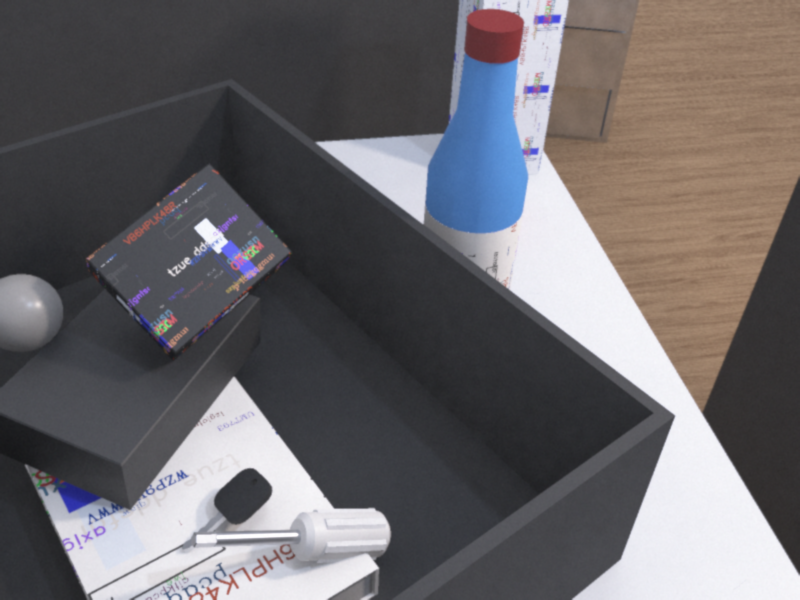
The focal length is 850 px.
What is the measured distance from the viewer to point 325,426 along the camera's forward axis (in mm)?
528

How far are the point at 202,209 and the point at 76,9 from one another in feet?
1.540

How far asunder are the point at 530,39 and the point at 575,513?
16.64 inches

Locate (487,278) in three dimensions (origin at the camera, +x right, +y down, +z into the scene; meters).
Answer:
(0.047, -0.012, 0.459)

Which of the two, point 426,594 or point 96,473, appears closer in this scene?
point 426,594

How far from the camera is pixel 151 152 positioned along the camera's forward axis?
602 millimetres

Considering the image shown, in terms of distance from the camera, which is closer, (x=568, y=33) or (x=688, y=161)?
(x=568, y=33)

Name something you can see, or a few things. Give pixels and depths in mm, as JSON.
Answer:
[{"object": "key", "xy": [238, 500], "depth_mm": 438}]

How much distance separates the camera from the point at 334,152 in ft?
2.542

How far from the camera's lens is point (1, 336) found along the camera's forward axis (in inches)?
17.82

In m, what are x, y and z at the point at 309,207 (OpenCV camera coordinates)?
(-0.062, -0.064, 0.586)

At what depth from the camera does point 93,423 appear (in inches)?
17.24

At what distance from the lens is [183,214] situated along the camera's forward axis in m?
0.466

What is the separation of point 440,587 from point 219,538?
0.401ft

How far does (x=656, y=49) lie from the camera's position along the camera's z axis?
2.375 m

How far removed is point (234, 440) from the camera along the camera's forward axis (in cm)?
48.5

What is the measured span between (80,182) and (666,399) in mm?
419

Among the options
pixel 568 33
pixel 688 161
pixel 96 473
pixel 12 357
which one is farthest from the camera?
pixel 688 161
